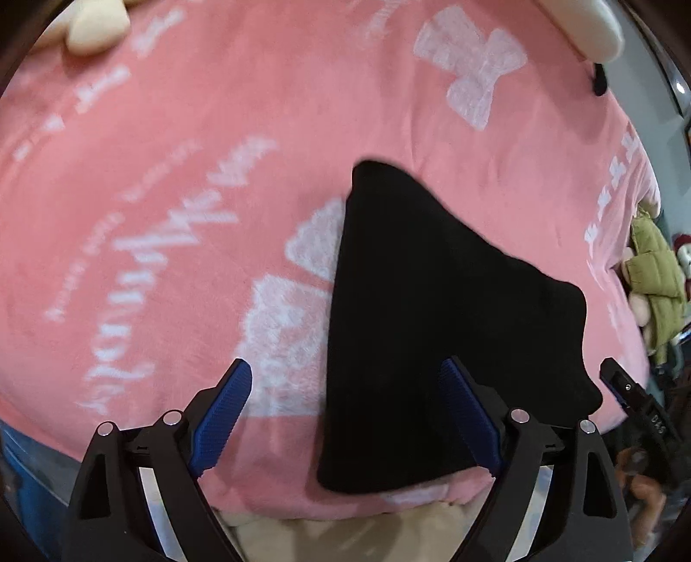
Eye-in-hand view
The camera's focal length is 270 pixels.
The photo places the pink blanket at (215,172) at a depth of 190 mm.
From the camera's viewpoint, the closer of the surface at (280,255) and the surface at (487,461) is the surface at (487,461).
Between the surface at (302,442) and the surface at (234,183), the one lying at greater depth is the surface at (234,183).
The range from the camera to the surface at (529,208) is 415 mm.
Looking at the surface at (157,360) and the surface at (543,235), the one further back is the surface at (543,235).
